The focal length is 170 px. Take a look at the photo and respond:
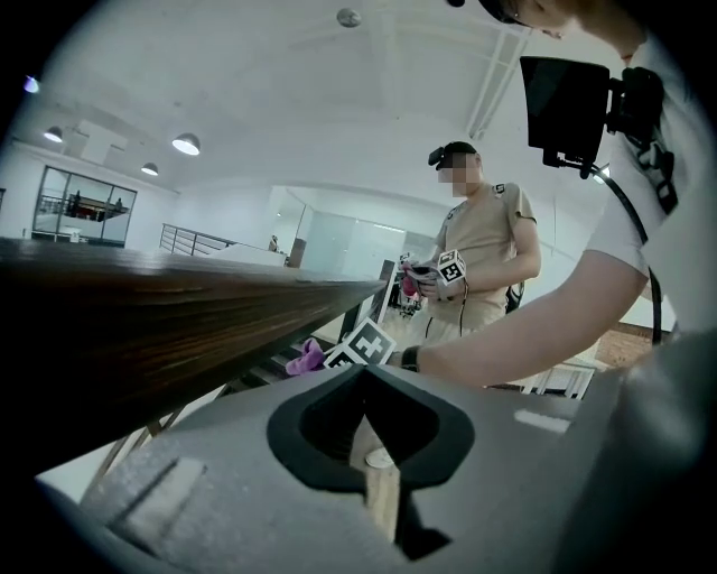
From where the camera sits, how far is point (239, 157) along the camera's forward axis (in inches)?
96.32

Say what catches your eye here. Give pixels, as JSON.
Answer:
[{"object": "cloth", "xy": [305, 357]}, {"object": "handrail", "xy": [145, 325]}]

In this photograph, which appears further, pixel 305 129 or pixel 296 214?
pixel 296 214

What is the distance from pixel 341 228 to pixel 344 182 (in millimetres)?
2010

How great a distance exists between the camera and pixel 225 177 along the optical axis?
2.58 metres

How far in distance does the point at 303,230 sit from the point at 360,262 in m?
1.66

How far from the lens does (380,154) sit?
1876 mm

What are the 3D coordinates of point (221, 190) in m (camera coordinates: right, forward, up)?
(-3.140, 2.900, 2.079)

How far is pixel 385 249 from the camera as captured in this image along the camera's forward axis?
383.9 centimetres

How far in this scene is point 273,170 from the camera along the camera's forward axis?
7.485 feet

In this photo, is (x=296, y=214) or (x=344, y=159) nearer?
(x=344, y=159)

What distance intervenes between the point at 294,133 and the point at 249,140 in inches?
44.85

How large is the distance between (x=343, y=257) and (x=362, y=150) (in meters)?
2.45

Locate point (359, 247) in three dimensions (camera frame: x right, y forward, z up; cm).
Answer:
(-2.3, 394.8, 82.0)

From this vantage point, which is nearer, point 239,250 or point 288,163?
point 239,250

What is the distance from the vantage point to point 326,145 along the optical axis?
6.655ft

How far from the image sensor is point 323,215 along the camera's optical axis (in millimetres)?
4075

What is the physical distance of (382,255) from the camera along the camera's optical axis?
3863mm
